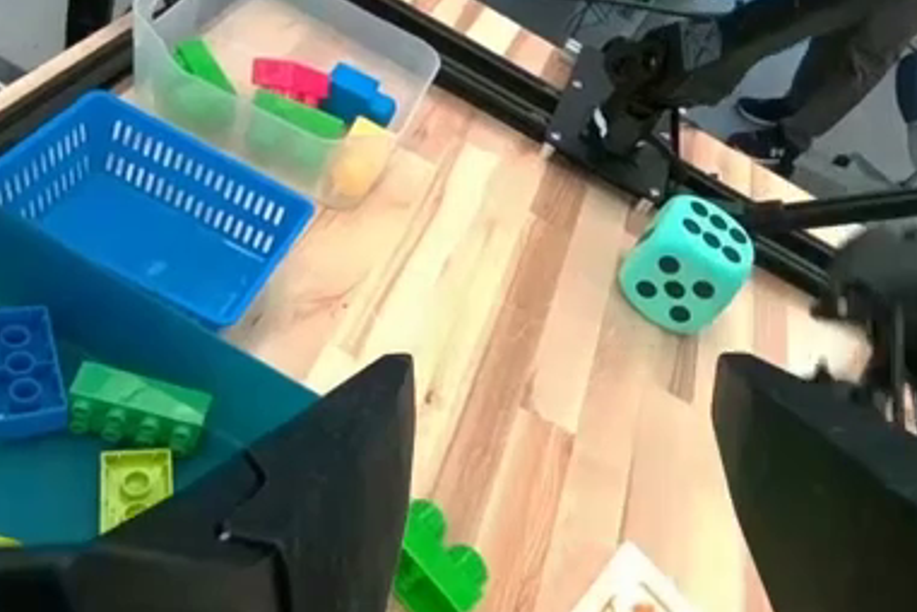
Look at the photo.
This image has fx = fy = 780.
If a wiper moved leftward across the whole photo, which would it pass later, the red two-stud plastic brick near (294, 80) or the dice near (684, 271)?
a. the dice
b. the red two-stud plastic brick
Answer: b. the red two-stud plastic brick
If the green brick near (128, 408) were nudged slightly to the left from the camera's view, would the green brick near (128, 408) and the dice near (684, 271) end up further apart or closer together?
a. closer together
b. further apart
Answer: b. further apart
Suppose a tracker confused the two and placed the red two-stud plastic brick near (294, 80) at the green brick near (128, 408)'s location. In the image, is its error toward the left or right?
a. right
b. left
Answer: b. left
